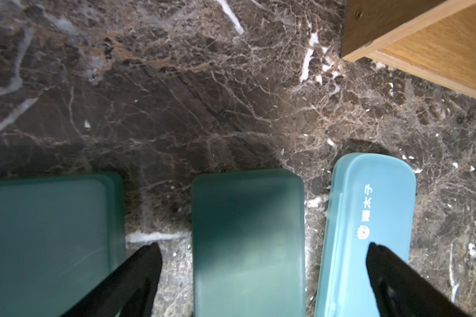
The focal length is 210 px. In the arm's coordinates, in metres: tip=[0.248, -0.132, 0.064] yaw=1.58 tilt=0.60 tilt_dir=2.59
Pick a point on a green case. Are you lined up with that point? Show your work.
Green case: pixel (247, 208)
Going straight down, the gripper lands at: (253, 233)
Offset right in the picture ~ -0.004 m
Offset up in the picture ~ 0.014 m
Picture right, in the arm's axes = (cos(yaw), sin(yaw)) = (cos(1.58), sin(1.58)) = (-0.009, 1.000)
Picture up, in the arm's axes = (-sin(yaw), cos(yaw)) = (-1.000, -0.009)
Move = offset right * picture right + offset up * picture up = -0.004 * (-0.009, 1.000) + 0.014 * (-1.000, -0.009) = (-0.014, -0.004) m
New position = tip + move = (0.248, -0.132) + (-0.014, -0.004) = (0.234, -0.136) m
Distance to move = sqrt((-0.014)**2 + (-0.004)**2) = 0.015 m
Lined up (within 0.02 m)? 0.015 < 0.02, so yes
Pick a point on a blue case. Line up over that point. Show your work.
Blue case: pixel (373, 180)
Going straight down, the gripper lands at: (253, 233)
Offset right in the picture ~ 0.096 m
Offset up in the picture ~ 0.023 m
Picture right, in the arm's axes = (cos(yaw), sin(yaw)) = (cos(1.58), sin(1.58)) = (-0.009, 1.000)
Picture up, in the arm's axes = (-sin(yaw), cos(yaw)) = (-1.000, -0.009)
Move = offset right * picture right + offset up * picture up = 0.096 * (-0.009, 1.000) + 0.023 * (-1.000, -0.009) = (-0.024, 0.096) m
New position = tip + move = (0.248, -0.132) + (-0.024, 0.096) = (0.224, -0.036) m
Distance to move = sqrt((-0.024)**2 + 0.096**2) = 0.099 m
Lined up before moving (within 0.02 m)? 0.099 >= 0.02, so no
